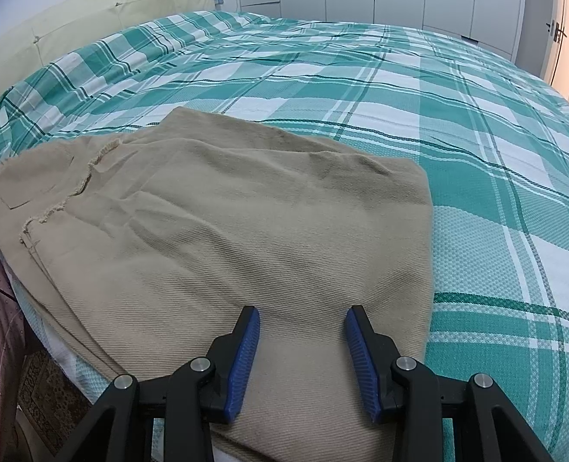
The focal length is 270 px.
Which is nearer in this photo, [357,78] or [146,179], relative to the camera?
[146,179]

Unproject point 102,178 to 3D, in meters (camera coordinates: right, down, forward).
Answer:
(-0.188, -0.056, 0.224)

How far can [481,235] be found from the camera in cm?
14.7

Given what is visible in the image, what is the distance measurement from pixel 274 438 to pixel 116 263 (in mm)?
140

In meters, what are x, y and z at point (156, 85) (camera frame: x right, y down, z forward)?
(-0.304, -0.345, 0.506)

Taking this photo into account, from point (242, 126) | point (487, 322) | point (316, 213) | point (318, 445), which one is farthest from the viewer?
point (242, 126)

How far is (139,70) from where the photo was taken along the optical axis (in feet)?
2.146

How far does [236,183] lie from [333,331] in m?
0.120

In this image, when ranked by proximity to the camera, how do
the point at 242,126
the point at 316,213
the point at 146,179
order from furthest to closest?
the point at 242,126 > the point at 146,179 > the point at 316,213

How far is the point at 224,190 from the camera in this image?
18.1 cm

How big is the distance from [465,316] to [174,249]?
0.168 metres

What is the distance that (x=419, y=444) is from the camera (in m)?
0.040

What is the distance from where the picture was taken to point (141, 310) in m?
0.124

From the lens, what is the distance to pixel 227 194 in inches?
7.00

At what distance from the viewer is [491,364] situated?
90 mm

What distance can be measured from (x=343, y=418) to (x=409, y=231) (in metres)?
0.105

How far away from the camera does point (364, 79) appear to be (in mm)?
366

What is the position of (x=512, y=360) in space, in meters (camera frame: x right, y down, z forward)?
(0.118, 0.066, 0.087)

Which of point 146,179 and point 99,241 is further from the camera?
point 146,179

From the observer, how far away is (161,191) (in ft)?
0.613

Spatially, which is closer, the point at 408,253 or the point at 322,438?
the point at 322,438

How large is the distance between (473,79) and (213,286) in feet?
2.087

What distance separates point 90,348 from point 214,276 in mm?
90
